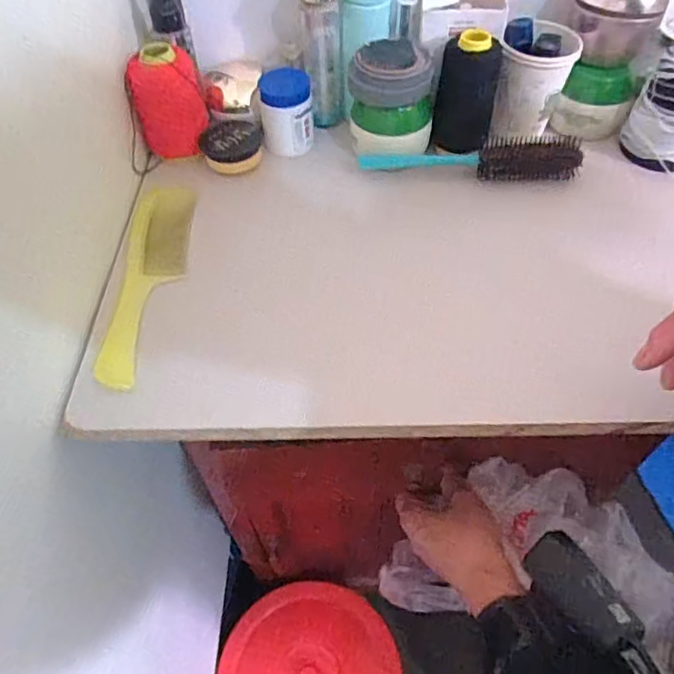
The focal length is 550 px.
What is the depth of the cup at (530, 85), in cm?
53.0
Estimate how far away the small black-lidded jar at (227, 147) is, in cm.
53.1
